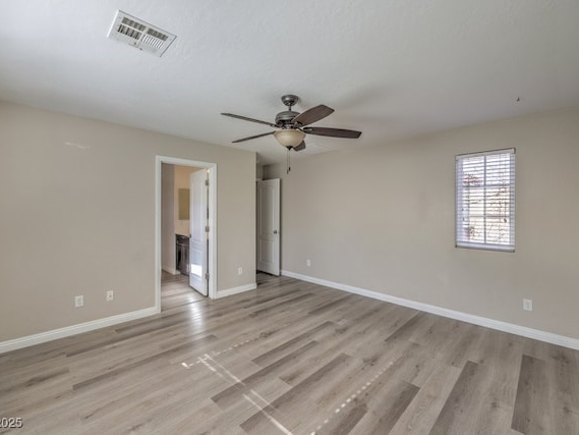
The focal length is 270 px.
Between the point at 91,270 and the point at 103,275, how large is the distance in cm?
15

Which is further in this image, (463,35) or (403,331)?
(403,331)

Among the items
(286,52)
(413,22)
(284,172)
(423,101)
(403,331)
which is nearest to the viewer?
(413,22)

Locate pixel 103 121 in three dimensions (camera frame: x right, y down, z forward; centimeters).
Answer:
(-228, -117, 327)

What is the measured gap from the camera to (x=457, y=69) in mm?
2077

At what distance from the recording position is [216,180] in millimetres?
4381

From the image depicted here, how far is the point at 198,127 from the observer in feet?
11.5

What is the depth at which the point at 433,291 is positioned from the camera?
374 centimetres

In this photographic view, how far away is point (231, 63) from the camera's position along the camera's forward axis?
2.02 meters

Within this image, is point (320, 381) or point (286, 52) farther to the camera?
point (320, 381)

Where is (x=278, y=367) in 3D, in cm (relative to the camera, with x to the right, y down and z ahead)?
(-10, 137, 245)

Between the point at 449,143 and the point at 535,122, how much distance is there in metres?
0.85

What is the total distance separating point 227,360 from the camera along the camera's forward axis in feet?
8.43

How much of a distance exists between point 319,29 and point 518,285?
3.46 m

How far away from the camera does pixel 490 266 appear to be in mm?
3267

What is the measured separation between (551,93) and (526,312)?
2307 millimetres

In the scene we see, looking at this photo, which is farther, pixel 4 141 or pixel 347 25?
pixel 4 141

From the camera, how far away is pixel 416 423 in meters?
1.82

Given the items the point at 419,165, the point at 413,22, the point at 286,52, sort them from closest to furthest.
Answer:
the point at 413,22 < the point at 286,52 < the point at 419,165

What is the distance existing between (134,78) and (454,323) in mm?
4386

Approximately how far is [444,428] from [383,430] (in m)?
0.41

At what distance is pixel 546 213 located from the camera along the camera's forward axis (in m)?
2.92

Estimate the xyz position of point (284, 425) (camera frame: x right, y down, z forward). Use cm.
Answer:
(-3, 139, 179)
